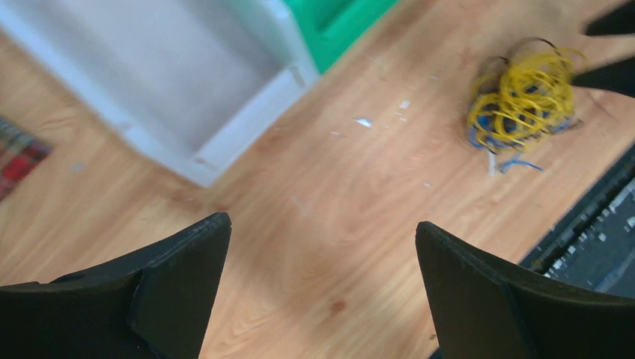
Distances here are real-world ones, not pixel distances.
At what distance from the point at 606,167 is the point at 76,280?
0.463m

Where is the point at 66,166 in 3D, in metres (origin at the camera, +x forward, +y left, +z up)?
(0.244, 0.196, 0.013)

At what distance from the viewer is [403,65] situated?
0.290 metres

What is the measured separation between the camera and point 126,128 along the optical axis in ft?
0.587

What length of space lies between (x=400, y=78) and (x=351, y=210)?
127 millimetres

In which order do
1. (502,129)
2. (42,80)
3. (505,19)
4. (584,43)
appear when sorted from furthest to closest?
1. (584,43)
2. (505,19)
3. (502,129)
4. (42,80)

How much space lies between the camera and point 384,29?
28.2 cm

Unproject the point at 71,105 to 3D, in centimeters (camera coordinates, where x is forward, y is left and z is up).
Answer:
(24.0, 18.9, 5.8)

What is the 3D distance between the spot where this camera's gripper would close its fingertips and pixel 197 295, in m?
0.061

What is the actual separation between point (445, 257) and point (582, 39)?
1.159 feet

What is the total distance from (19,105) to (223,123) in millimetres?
144

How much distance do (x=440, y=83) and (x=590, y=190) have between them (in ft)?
0.718

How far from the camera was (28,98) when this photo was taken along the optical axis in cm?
23.3

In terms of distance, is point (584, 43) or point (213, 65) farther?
point (584, 43)

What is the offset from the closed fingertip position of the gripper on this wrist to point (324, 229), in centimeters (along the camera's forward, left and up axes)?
(14.4, -0.2, -2.4)

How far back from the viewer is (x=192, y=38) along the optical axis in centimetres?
25.0

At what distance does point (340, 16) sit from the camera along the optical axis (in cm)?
22.7

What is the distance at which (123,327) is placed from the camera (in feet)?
0.236

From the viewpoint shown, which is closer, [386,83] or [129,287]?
[129,287]

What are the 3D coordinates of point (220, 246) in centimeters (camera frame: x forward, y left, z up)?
(13.7, 4.3, -2.7)

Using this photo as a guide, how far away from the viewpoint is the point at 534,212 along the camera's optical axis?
33.9 centimetres

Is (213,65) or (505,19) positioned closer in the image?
(213,65)

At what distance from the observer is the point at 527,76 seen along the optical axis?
27.7 centimetres

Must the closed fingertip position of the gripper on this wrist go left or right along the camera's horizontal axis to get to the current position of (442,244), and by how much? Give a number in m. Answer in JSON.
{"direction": "right", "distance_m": 0.043}

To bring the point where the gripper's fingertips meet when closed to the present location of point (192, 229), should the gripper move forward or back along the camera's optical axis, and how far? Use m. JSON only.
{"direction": "back", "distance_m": 0.031}

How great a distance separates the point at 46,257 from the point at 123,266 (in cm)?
23.5

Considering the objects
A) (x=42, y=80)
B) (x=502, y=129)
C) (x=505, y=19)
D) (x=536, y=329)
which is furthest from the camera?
(x=505, y=19)
